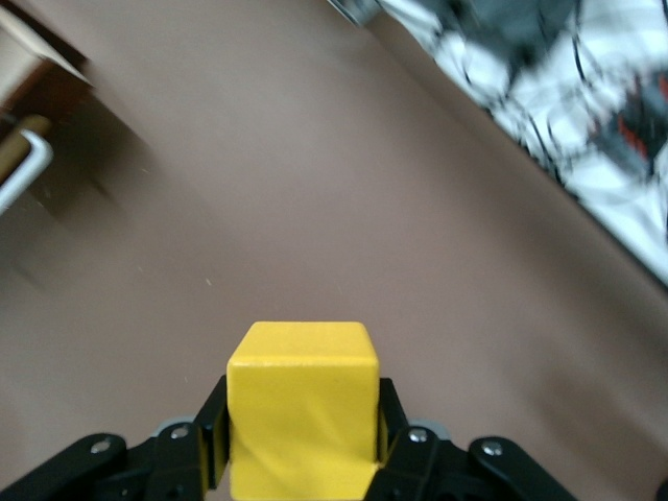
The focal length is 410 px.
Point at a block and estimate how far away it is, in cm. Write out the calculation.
Location: (303, 378)
Edge pixels: (230, 411), (377, 411)
Span in pixels = 377 − 230 = 147 px
Actual span ≈ 4.9 cm
Distance = focal length × actual span ÷ span in pixels = 410 × 4.9 ÷ 147 = 13.7 cm
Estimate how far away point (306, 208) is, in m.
0.584
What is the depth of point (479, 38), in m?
0.506
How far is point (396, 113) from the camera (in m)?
0.581
